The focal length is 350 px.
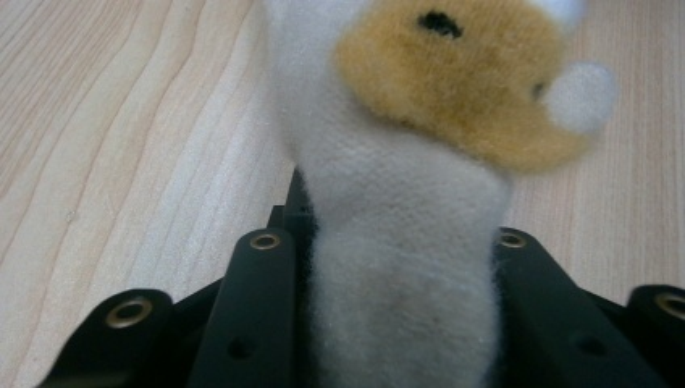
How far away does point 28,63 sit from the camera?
0.133 meters

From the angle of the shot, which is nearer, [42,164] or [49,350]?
[49,350]

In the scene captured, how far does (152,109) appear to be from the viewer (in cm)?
12.6

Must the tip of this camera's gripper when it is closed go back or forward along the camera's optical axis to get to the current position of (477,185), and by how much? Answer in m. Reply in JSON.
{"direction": "back", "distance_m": 0.045}

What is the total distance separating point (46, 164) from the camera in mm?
118

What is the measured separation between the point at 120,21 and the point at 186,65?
1.49 inches

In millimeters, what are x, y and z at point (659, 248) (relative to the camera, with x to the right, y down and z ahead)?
(99, 17, 108)

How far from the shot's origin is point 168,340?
60mm

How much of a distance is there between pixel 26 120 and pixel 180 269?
0.082 meters

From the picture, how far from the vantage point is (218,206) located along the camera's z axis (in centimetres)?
11.3

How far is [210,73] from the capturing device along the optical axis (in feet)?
0.430

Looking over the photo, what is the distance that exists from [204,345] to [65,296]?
0.260ft

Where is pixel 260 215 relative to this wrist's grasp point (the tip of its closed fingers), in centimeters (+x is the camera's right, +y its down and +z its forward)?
(-3.1, 1.1, 0.4)

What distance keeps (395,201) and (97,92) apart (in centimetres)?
12.6

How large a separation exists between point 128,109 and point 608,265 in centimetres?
16.8

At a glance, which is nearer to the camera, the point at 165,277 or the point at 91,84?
the point at 165,277

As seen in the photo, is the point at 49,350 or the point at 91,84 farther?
the point at 91,84

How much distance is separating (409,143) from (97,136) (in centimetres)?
11.5

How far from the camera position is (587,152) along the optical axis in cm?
12.1

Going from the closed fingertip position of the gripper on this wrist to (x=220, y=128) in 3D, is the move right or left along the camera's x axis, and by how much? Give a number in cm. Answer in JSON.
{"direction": "left", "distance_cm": 4.8}

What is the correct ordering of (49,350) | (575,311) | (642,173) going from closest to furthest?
(575,311), (49,350), (642,173)

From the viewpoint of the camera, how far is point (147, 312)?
0.201 feet

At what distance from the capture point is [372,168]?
0.208 ft

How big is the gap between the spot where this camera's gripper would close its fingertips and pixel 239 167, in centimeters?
4.0

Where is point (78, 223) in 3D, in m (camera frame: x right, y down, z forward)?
(-0.084, 0.009, 0.110)

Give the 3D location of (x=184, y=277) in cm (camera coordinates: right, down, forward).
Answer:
(-4.7, 2.5, 10.5)

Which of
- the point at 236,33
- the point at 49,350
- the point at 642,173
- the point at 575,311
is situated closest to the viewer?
the point at 575,311
